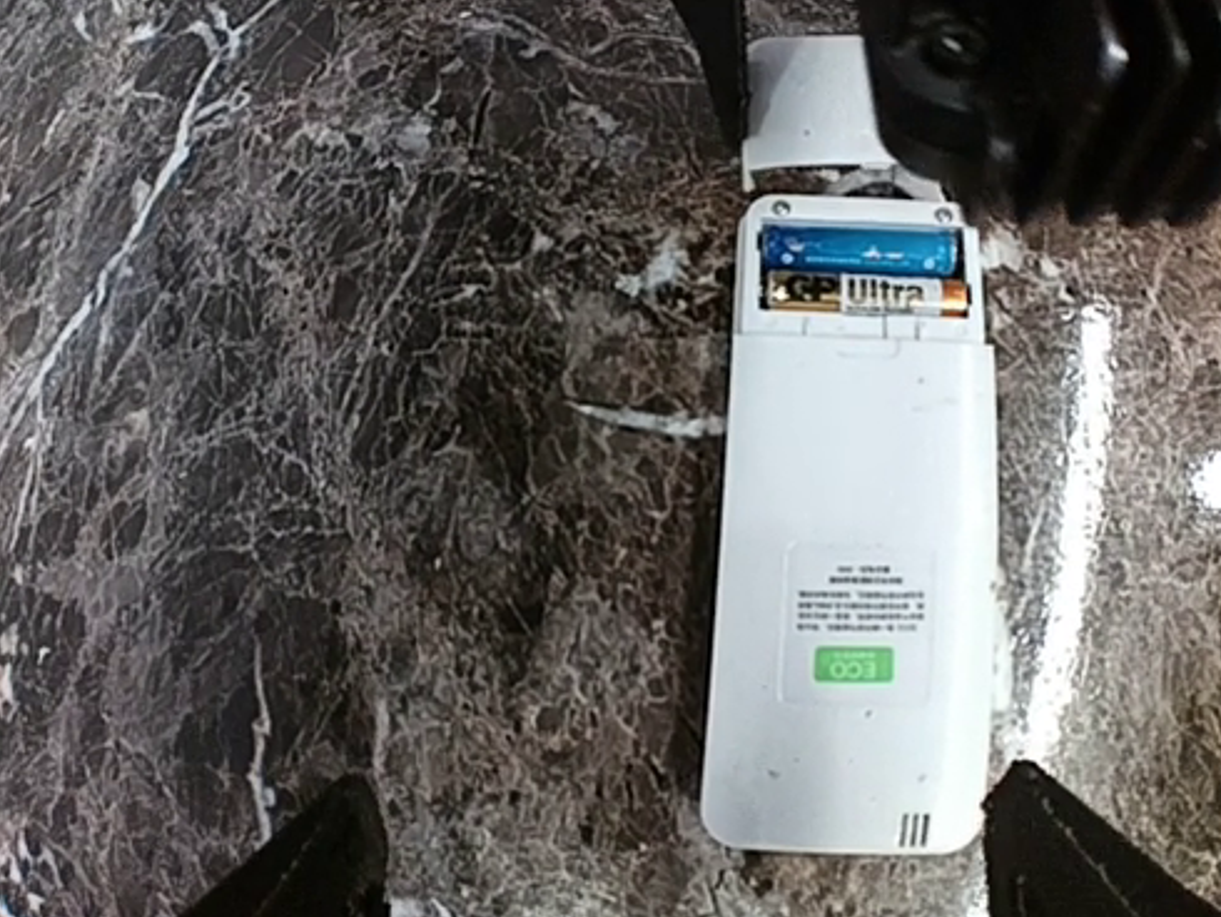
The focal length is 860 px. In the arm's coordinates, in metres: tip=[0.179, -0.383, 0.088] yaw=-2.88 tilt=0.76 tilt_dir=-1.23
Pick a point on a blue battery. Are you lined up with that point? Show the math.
Blue battery: at (793, 247)
Going straight down, the gripper lands at: (714, 763)
Offset right in the picture ~ 0.020 m
Offset up in the picture ~ 0.104 m
Picture right, in the arm's axes = (cos(yaw), sin(yaw)) = (cos(-2.88), sin(-2.88)) = (-0.966, -0.259)
Picture up, in the arm's axes = (-sin(yaw), cos(yaw)) = (0.259, -0.966)
Move = offset right * picture right + offset up * picture up = 0.020 * (-0.966, -0.259) + 0.104 * (0.259, -0.966) = (0.008, -0.106) m
Goal = tip + move = (0.179, -0.383) + (0.008, -0.106) = (0.187, -0.489) m
Length of the move = sqrt(0.008**2 + (-0.106)**2) = 0.106 m
Lined up (within 0.02 m)? 0.106 >= 0.02, so no
